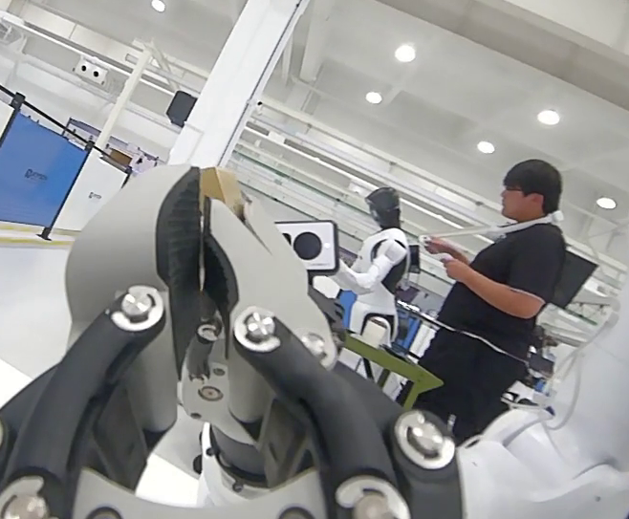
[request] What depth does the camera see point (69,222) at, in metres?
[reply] Maybe 4.980 metres.
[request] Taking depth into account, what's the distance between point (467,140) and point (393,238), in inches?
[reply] My estimate is 207.6 inches.
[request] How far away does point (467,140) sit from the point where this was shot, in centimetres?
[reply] Roughly 727.5 centimetres from the viewpoint.
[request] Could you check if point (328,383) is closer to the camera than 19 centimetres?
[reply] yes
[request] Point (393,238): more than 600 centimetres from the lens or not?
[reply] no
